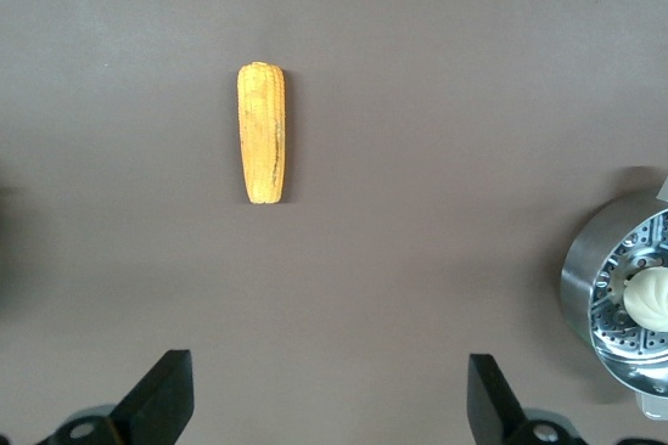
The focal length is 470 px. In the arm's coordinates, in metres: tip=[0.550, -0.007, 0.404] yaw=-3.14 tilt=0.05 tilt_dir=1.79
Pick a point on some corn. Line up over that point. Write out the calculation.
Corn: pixel (260, 79)
Going straight down, the gripper lands at: (349, 187)
Offset right in the image ≈ -0.091 m
Offset up in the image ≈ 0.123 m
Image right, in the arm's axes = (cos(yaw), sin(yaw)) = (cos(-3.14), sin(-3.14)) = (-1.000, -0.002)
Image up, in the arm's axes = (-sin(yaw), cos(yaw)) = (0.002, -1.000)
Move = offset right × image right + offset up × image up = -0.091 × (-1.000, -0.002) + 0.123 × (0.002, -1.000) = (0.091, -0.123) m
Goal = tip + move = (0.550, -0.007) + (0.091, -0.123) = (0.641, -0.130) m
Distance to move = √(0.091² + (-0.123)²) = 0.153 m
Already lined up (within 0.02 m)? 0.153 ≥ 0.02, so no
